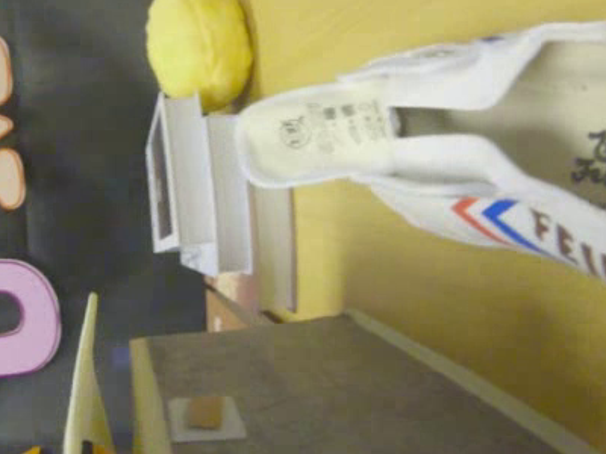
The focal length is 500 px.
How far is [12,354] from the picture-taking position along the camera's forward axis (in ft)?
2.815

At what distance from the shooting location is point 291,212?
51.3 cm

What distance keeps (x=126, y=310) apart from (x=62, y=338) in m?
0.150

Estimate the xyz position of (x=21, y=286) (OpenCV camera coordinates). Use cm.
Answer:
(-54.4, 13.6, 85.3)

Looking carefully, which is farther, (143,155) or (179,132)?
(143,155)

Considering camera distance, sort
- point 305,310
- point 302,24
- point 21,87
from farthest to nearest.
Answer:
point 21,87
point 305,310
point 302,24

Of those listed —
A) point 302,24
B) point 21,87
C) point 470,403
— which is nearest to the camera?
point 470,403

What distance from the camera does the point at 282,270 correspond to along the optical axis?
50.8cm

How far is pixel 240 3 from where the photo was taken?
1.798ft

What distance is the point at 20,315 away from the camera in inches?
33.74

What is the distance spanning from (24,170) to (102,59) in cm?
29.8

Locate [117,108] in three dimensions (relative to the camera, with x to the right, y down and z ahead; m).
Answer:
(-0.340, -0.268, 0.886)

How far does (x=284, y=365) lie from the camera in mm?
276

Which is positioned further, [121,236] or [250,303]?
[121,236]

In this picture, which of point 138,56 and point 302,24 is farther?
point 138,56

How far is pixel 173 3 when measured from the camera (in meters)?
0.523

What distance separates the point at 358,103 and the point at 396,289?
0.639 feet

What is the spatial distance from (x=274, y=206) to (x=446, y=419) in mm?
329

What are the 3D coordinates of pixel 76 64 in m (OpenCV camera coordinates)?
(-0.408, -0.375, 0.849)

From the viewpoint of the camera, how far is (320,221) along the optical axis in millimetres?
472

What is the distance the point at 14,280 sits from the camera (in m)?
0.846

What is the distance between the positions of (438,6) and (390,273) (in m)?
0.214

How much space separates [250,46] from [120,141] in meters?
0.459
